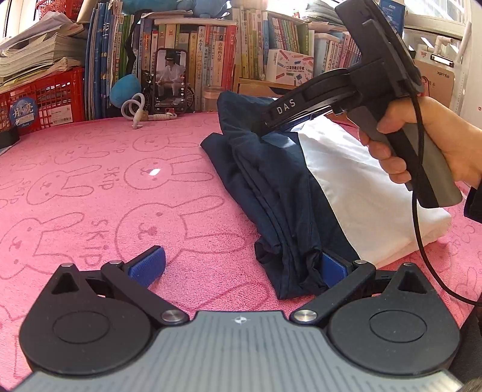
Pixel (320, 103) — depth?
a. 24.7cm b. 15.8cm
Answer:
b.
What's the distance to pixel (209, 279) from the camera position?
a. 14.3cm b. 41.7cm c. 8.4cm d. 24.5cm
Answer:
a.
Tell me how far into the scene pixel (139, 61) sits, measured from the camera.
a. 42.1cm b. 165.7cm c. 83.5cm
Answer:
a.
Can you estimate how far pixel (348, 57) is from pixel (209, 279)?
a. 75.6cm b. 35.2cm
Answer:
a.
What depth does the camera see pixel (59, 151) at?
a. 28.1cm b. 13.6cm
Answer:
a.
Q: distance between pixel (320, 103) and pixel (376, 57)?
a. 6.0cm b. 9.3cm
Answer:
a.
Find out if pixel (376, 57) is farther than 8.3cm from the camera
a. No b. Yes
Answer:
b.
